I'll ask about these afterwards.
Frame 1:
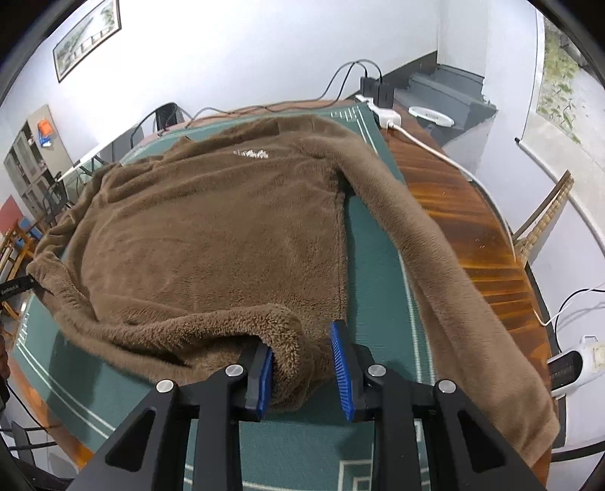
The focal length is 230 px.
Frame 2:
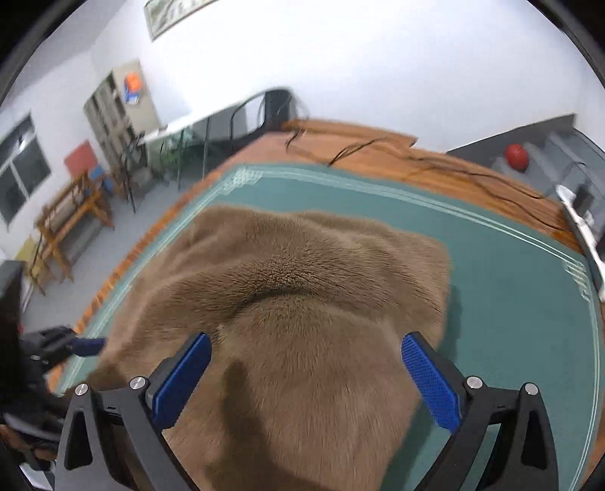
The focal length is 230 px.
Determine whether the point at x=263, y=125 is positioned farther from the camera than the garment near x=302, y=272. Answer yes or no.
yes

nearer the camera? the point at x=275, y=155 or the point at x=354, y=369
The point at x=354, y=369, it seems.

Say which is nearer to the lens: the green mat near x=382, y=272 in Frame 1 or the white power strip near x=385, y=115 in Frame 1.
That's the green mat.

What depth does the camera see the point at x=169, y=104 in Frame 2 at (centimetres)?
Roughly 193.5 cm.

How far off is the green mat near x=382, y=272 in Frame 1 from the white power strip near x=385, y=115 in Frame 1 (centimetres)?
The distance is about 43.2 cm.

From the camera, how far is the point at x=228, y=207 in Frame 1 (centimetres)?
26.5 cm or so.

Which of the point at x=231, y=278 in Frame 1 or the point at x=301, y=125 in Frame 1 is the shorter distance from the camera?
The point at x=231, y=278 in Frame 1 is the nearer one.

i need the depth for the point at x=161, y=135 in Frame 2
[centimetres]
The point at x=161, y=135 in Frame 2 sits about 136.9 cm away.

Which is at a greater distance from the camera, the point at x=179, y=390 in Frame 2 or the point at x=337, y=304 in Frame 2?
The point at x=337, y=304 in Frame 2 is further.

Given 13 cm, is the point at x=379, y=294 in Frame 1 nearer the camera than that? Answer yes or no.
no

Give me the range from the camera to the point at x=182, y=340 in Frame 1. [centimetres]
Roughly 13.0 cm from the viewpoint.

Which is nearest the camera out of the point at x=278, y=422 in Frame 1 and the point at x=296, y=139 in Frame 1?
Should be the point at x=278, y=422 in Frame 1.

